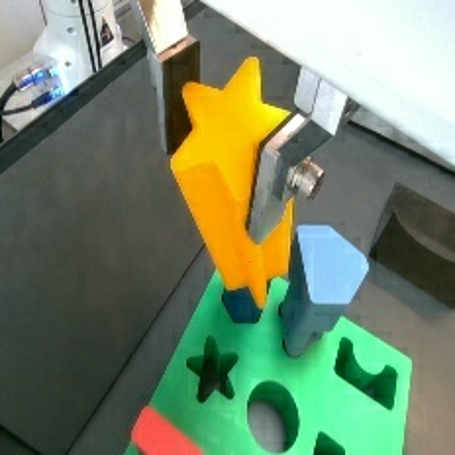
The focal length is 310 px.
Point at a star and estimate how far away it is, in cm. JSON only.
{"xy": [212, 369], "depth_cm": 34.8}
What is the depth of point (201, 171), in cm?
13.7
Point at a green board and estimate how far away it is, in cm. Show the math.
Position in the image: (342, 404)
Opposite edges: (165, 376), (406, 398)
Span in pixels = sqrt((406 - 165)^2 + (398 - 376)^2) = 242 px
Actual span: about 25.1 cm
Depth = focal length * actual span / span in pixels = 310 * 25.1 / 242 = 32.2 cm
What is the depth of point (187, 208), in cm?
43.8
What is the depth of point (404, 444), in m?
0.34
